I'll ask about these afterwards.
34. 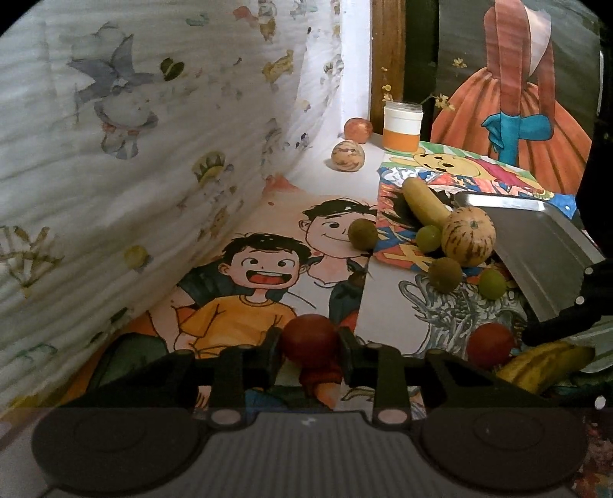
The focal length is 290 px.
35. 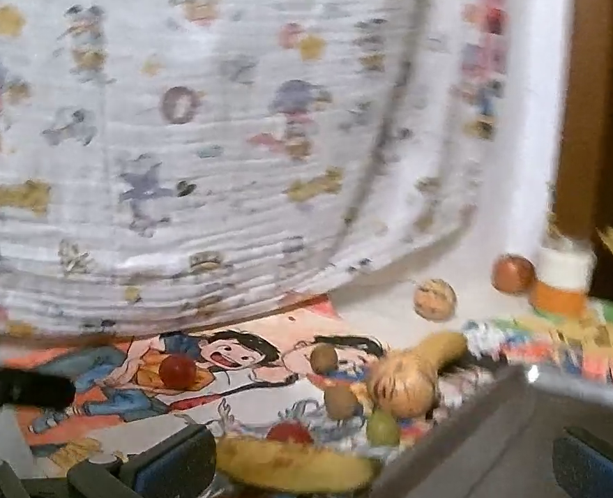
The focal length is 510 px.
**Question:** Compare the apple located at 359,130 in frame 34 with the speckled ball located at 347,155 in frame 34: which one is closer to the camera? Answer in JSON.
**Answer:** {"answer": "speckled ball"}

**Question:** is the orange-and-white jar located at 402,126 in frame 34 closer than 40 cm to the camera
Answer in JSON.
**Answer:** {"answer": false}

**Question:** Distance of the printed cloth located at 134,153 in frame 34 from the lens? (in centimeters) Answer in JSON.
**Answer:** {"answer_cm": 11.8}

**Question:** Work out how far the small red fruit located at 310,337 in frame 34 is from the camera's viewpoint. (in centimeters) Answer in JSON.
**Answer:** {"answer_cm": 13.3}

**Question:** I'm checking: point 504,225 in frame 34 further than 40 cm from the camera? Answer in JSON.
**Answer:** {"answer": false}

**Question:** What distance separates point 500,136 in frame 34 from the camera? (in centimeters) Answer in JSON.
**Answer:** {"answer_cm": 66.7}

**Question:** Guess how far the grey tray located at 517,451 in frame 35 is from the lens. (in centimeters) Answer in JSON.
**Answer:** {"answer_cm": 35.1}

